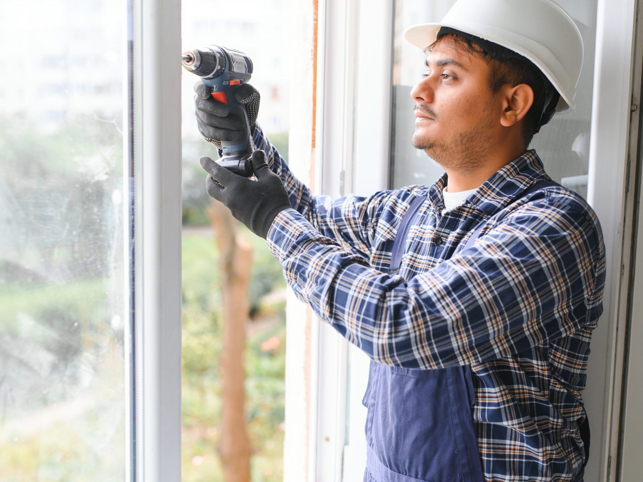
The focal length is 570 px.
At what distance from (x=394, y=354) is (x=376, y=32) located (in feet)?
3.43

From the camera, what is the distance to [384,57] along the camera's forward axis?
1.62m

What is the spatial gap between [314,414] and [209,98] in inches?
41.3

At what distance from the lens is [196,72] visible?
1138 millimetres

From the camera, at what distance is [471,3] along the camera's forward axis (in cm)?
119

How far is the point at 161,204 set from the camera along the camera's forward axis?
1033mm

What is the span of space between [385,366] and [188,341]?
3803 mm

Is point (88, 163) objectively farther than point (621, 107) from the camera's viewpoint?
No

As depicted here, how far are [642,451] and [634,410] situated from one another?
11 centimetres

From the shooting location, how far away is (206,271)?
5.10 metres

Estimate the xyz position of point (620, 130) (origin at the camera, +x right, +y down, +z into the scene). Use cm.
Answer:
(70, -26, 130)

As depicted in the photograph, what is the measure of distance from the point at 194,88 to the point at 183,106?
0.18 feet

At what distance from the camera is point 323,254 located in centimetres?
100

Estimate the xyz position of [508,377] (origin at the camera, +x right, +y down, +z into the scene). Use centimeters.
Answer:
(35, 25, 105)

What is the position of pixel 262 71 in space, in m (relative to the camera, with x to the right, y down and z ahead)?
(-0.20, -0.58, 1.96)

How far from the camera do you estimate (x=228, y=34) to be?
6.95 feet

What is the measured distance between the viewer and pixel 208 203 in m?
4.10

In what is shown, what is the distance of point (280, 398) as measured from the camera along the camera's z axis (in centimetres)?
447

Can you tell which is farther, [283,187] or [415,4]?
[415,4]

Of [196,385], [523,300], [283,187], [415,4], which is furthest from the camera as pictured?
[196,385]

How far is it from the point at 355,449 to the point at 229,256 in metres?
3.23

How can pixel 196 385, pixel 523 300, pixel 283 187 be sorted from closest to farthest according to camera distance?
1. pixel 523 300
2. pixel 283 187
3. pixel 196 385
